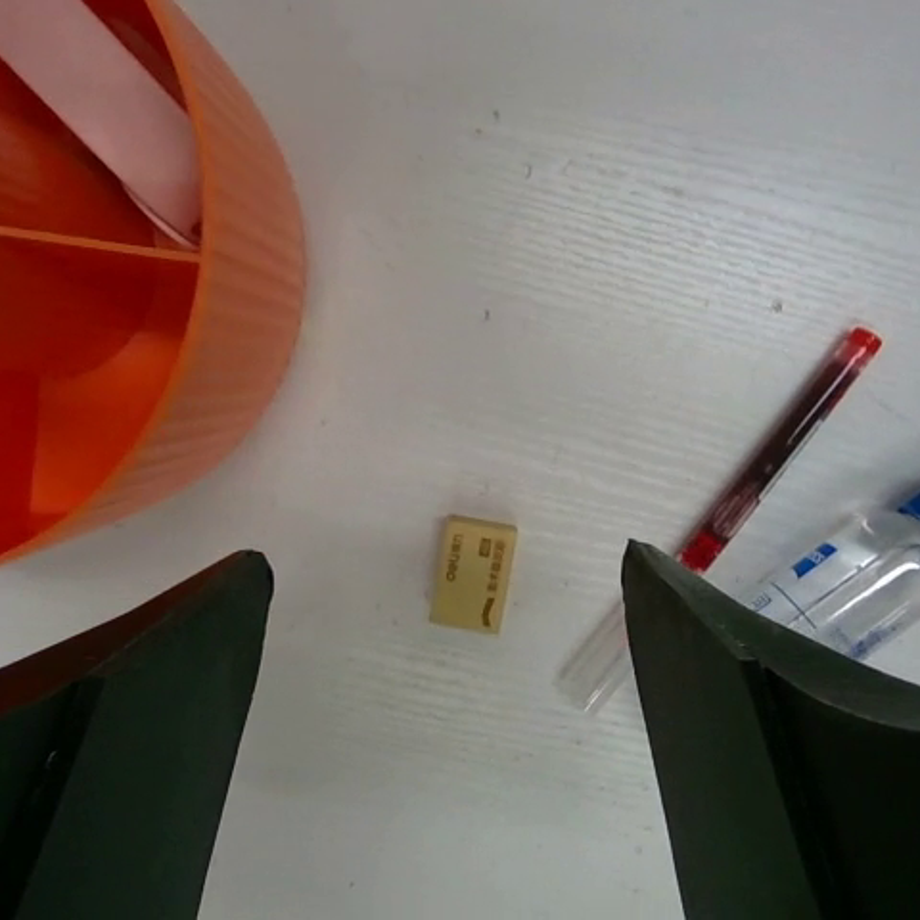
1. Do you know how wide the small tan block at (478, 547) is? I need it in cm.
About 2cm
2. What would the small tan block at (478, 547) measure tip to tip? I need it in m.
About 0.03m
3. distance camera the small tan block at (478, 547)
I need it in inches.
About 9in
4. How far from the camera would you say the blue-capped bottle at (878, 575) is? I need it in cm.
About 21cm
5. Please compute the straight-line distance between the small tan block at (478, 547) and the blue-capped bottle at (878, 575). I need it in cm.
About 11cm
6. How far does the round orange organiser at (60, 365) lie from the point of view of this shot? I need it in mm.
About 196mm
